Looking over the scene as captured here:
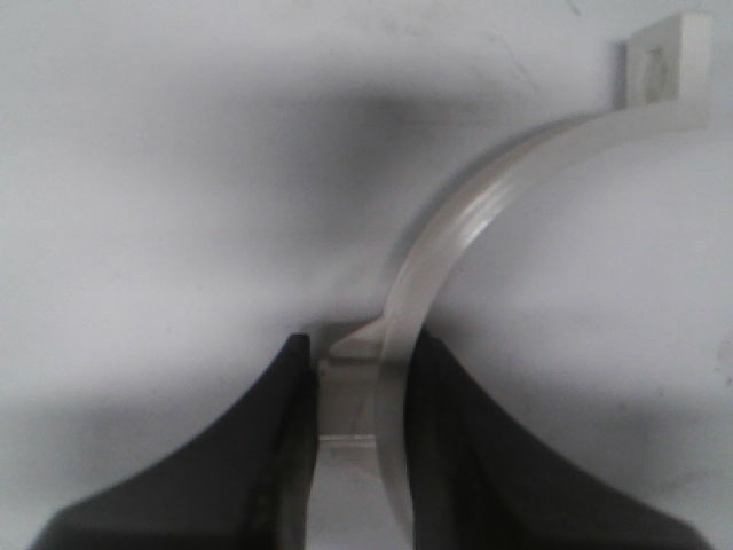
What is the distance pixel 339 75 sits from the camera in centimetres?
12.1

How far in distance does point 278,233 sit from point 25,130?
5.5cm

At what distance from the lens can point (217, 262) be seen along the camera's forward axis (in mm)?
123

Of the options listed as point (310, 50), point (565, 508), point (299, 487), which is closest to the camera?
point (565, 508)

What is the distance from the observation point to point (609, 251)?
0.431 ft

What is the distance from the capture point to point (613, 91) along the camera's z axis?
0.414ft

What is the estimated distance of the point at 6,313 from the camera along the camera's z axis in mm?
120

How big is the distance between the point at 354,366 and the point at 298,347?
1.5cm

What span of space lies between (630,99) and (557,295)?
0.046 metres

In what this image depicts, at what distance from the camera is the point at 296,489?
0.312 ft

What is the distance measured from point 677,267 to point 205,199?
11.0cm

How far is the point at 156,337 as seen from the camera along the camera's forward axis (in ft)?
0.407

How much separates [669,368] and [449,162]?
74 mm

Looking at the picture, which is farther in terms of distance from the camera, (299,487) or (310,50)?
(310,50)

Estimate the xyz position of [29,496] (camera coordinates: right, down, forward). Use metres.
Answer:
(-0.075, 0.055, 0.125)

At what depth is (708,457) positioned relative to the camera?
0.141m

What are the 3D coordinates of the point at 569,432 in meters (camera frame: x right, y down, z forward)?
(0.049, 0.044, 0.136)

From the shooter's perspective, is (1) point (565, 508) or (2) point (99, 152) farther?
(2) point (99, 152)

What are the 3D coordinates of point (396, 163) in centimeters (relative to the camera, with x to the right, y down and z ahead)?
(0.6, -1.9, 12.4)

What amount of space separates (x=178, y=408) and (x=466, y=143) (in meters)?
0.087

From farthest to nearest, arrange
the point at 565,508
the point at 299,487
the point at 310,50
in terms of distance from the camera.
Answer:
the point at 310,50 → the point at 299,487 → the point at 565,508

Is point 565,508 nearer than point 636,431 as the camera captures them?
Yes

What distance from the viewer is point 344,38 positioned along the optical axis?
0.120 meters
